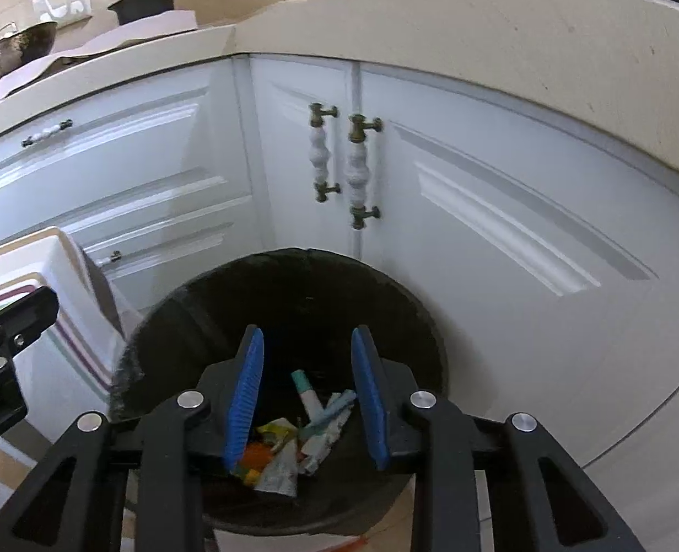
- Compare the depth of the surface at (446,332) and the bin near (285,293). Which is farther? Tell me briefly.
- The bin near (285,293) is more distant.
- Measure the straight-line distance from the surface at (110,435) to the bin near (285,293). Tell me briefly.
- roughly 30.3cm
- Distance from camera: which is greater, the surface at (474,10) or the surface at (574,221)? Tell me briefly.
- The surface at (574,221), I'd say.
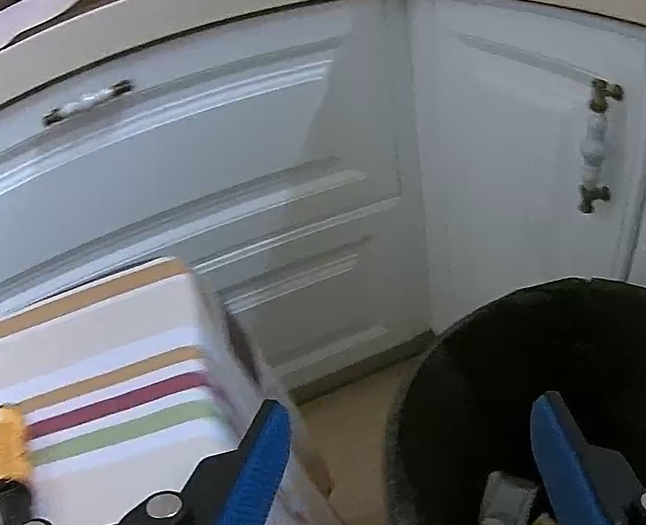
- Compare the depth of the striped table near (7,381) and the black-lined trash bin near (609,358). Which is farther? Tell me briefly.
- The black-lined trash bin is more distant.
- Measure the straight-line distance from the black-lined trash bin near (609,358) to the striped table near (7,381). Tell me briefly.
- roughly 43.5cm
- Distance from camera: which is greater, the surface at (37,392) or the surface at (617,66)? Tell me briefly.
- The surface at (617,66), I'd say.
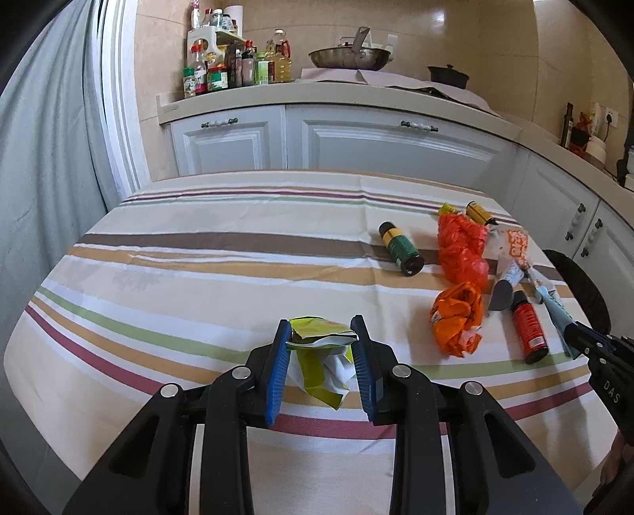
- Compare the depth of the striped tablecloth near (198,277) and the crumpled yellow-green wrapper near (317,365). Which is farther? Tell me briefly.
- The striped tablecloth is more distant.
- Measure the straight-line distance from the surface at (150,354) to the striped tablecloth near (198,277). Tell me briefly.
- roughly 8.7cm
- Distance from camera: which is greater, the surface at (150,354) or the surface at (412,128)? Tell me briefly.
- The surface at (412,128), I'd say.
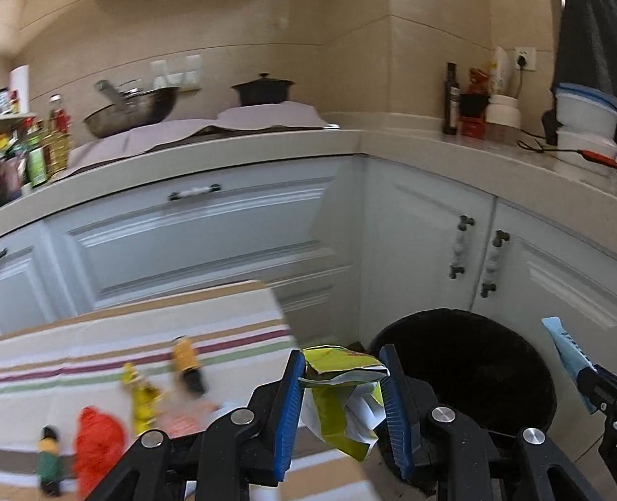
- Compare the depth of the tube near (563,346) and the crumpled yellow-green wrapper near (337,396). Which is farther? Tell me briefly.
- The tube is more distant.
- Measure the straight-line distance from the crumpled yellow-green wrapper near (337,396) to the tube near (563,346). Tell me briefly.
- roughly 17.6cm
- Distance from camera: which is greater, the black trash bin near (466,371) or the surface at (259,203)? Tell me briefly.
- The surface at (259,203), I'd say.
